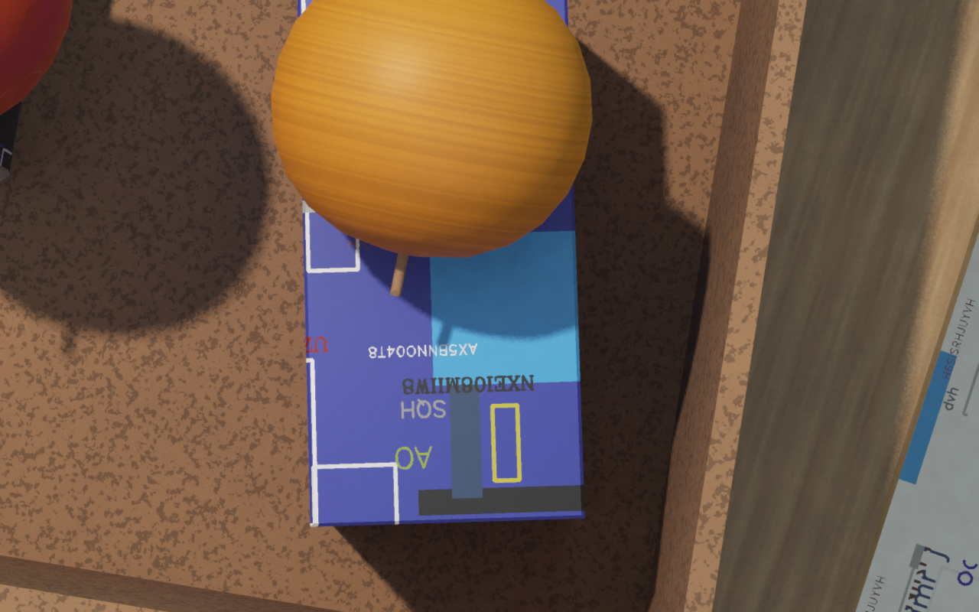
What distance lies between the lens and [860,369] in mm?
668

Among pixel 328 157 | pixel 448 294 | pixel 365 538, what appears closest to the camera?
pixel 328 157

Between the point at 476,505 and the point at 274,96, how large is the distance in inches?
4.37

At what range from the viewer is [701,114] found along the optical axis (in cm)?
67.1

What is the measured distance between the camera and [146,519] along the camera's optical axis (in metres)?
0.662

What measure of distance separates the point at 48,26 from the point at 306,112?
69mm

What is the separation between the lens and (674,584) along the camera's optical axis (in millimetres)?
581

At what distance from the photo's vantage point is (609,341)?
2.184 feet

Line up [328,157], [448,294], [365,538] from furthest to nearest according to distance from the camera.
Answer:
[365,538], [448,294], [328,157]

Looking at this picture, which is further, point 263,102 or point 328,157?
point 263,102

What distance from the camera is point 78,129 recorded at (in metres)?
0.670

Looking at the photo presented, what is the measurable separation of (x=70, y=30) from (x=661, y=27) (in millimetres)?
162

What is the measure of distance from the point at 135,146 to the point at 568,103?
0.579 feet

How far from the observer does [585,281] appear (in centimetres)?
66.7

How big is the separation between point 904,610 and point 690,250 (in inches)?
29.81

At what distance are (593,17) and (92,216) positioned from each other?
147mm

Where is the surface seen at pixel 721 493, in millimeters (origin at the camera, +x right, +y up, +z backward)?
(52, -42, -546)

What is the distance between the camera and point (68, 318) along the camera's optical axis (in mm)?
666

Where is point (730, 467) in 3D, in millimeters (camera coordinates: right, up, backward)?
(54, -36, -546)

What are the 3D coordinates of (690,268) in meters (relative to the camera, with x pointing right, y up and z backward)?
(0.055, 0.010, -0.667)

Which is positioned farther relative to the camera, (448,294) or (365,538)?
(365,538)

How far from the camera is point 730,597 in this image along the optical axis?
0.663 m
